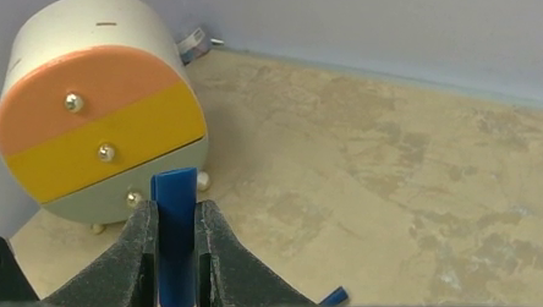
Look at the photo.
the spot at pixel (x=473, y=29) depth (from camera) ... 25.7 in
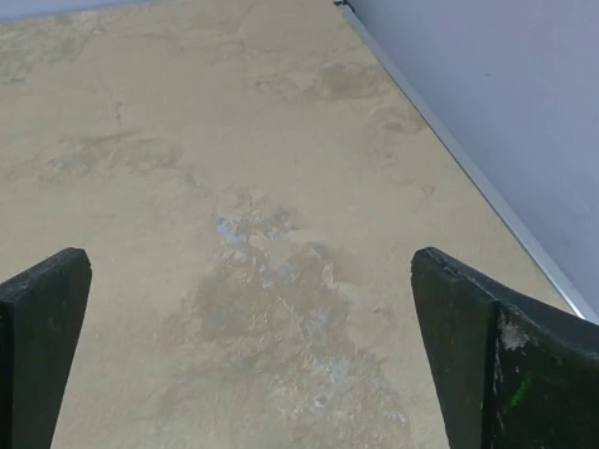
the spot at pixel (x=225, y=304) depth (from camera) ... 10.8 in
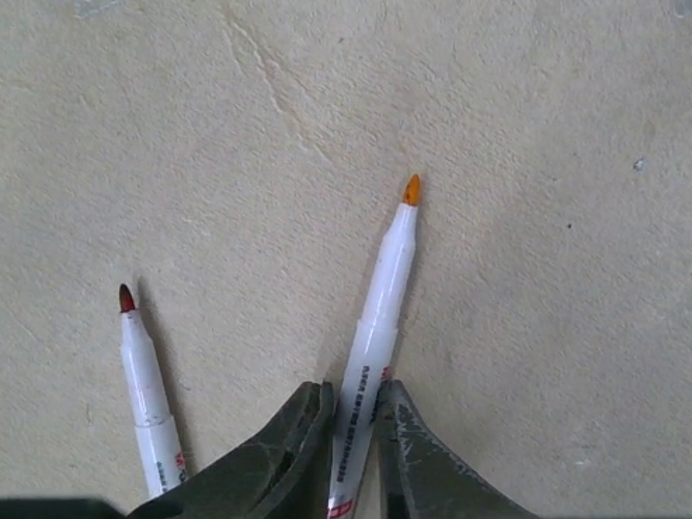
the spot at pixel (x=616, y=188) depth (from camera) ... 5.4 in
